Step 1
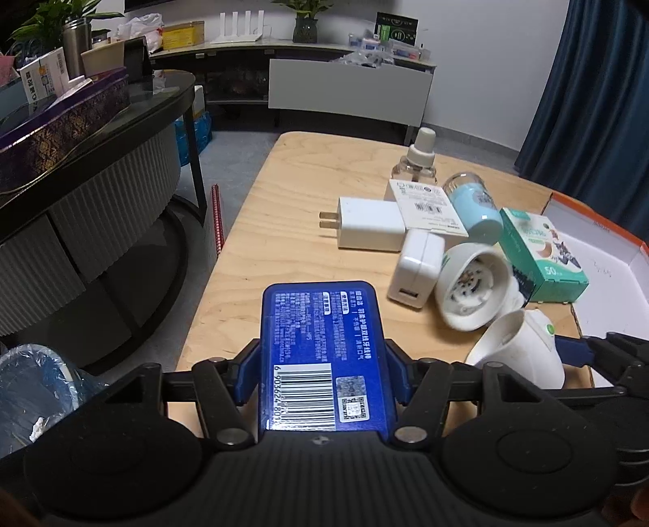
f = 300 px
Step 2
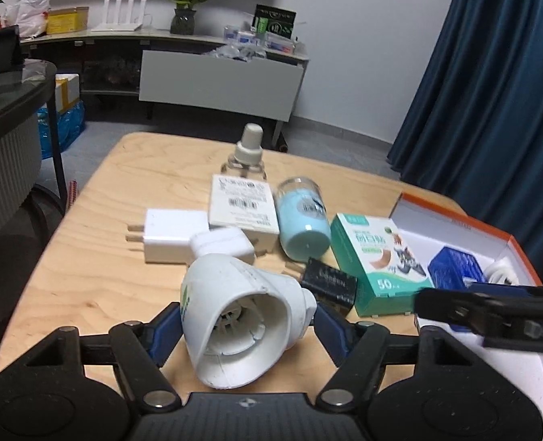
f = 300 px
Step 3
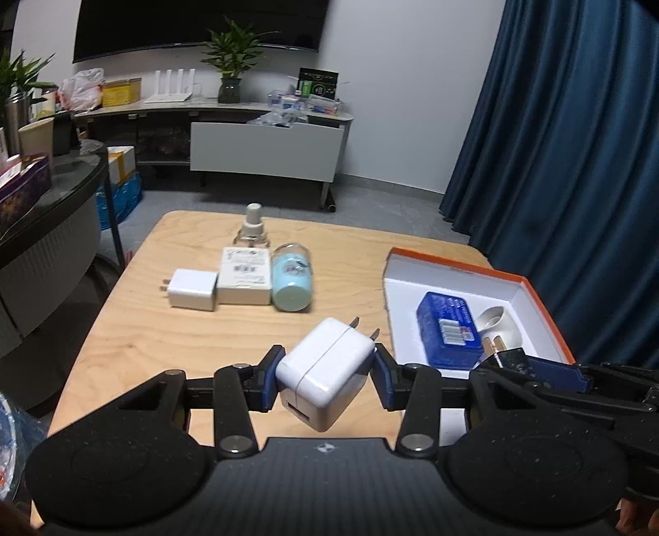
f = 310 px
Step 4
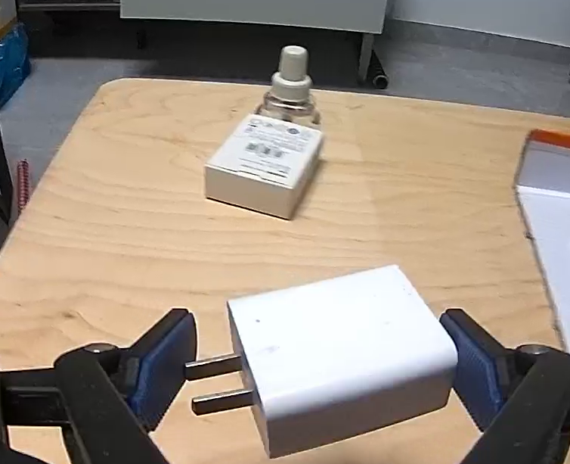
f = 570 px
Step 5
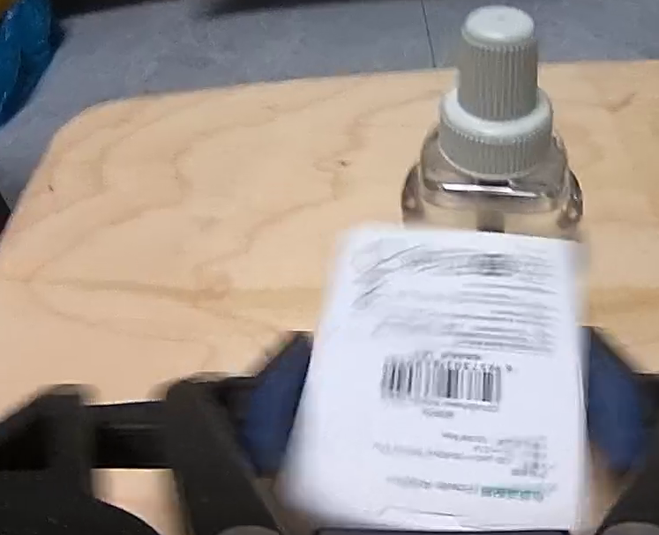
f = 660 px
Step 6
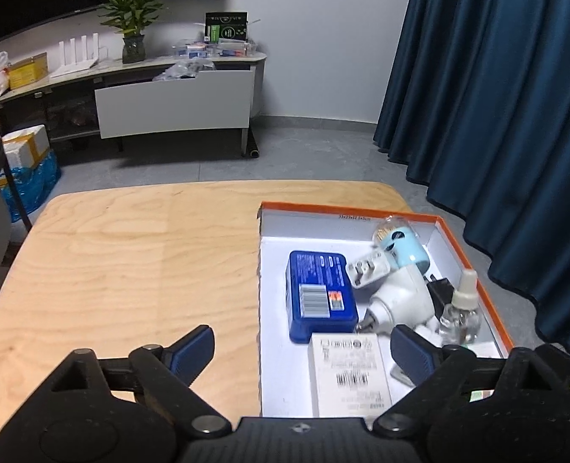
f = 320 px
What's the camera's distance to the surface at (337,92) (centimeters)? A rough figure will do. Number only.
162
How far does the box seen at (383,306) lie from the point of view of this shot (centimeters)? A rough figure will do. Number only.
28
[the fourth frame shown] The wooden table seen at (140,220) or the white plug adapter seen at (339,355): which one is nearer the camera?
white plug adapter
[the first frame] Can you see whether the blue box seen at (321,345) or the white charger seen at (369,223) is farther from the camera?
white charger
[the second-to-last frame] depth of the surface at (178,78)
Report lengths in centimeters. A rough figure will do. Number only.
99
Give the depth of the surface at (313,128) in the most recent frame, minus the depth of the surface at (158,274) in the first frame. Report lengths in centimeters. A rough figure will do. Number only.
107
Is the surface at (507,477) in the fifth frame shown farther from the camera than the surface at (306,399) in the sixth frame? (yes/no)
No.
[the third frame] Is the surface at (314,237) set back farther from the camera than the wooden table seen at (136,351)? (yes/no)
Yes.
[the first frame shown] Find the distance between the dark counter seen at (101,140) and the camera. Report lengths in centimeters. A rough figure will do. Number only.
24
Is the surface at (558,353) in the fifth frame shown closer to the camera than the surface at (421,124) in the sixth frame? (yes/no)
Yes.
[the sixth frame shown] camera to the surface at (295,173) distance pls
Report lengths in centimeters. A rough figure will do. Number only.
133
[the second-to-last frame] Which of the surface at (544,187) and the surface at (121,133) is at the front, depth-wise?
surface at (544,187)
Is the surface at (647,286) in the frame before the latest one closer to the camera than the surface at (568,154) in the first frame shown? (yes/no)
Yes.
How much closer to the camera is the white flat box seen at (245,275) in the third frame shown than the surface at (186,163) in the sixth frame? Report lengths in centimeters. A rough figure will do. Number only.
98
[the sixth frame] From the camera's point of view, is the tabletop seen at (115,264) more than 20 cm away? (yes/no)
Yes.
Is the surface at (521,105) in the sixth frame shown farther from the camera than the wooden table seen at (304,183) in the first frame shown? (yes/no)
Yes.
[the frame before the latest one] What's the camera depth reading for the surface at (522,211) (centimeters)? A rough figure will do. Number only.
16
